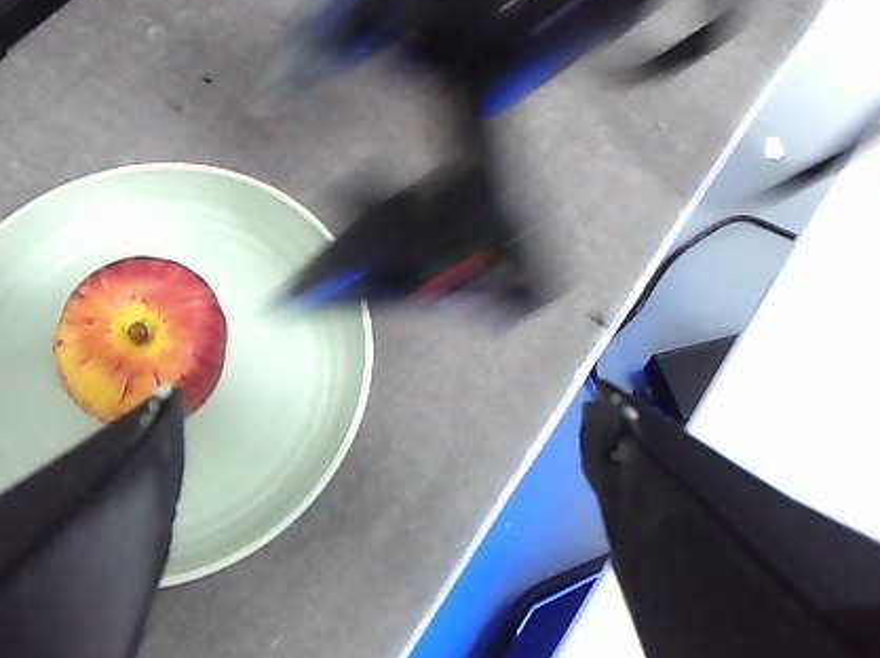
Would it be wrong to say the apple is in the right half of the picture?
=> Yes
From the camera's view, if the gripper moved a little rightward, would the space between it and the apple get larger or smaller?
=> Larger
